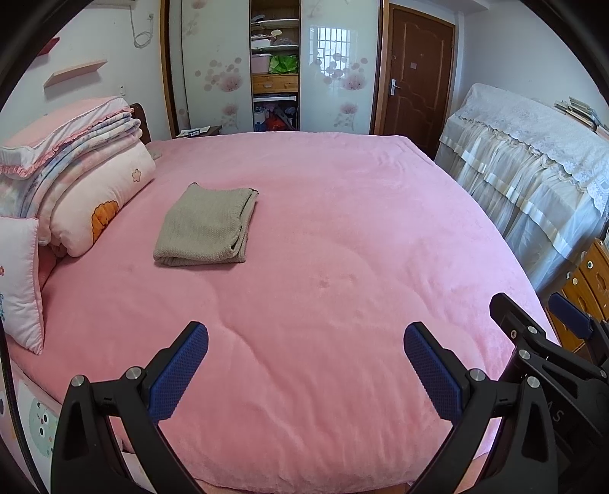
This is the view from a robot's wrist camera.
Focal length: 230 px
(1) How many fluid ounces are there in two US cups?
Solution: There are 16 US fluid ounces in two US cups.
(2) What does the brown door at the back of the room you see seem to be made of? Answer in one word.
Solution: Wood
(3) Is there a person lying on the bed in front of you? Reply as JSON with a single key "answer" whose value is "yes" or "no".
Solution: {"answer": "no"}
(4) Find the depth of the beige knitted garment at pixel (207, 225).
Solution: 581 mm
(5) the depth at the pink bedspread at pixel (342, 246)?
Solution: 603 mm
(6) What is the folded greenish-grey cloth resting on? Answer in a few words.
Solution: On the pink bed
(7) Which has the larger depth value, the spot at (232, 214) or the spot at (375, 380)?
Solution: the spot at (232, 214)
